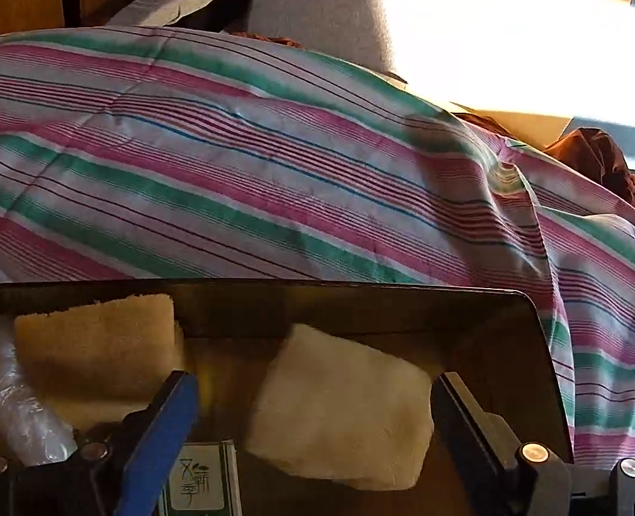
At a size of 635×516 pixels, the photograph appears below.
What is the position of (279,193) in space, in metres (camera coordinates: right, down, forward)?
(-0.023, -0.040, 0.228)

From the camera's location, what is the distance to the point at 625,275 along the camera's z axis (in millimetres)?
271

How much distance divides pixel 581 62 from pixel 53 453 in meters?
0.96

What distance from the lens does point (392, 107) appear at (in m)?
0.30

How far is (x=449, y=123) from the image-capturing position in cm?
29.3

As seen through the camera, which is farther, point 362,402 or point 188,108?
point 188,108

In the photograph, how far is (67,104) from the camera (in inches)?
9.19

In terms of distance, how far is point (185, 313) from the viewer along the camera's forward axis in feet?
0.48

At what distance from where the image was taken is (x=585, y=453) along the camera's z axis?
175 mm

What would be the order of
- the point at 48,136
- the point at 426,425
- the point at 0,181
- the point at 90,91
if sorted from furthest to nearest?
the point at 90,91
the point at 48,136
the point at 0,181
the point at 426,425

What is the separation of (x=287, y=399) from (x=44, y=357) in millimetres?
89

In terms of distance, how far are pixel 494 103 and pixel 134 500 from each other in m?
0.88

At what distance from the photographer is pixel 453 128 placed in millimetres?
289

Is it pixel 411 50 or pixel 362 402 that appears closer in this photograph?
pixel 362 402

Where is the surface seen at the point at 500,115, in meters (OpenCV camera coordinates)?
(0.415, -0.327, 0.722)

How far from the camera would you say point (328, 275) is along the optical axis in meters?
0.20

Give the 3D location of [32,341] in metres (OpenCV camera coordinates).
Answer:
(-0.091, 0.025, 0.090)

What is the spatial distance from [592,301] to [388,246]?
193 mm

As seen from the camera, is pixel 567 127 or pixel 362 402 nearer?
pixel 362 402

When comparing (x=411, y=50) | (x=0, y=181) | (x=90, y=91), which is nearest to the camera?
(x=0, y=181)

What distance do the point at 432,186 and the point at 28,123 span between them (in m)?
0.33

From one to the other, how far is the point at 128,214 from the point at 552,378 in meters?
0.24

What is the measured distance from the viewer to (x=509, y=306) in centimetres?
16.2
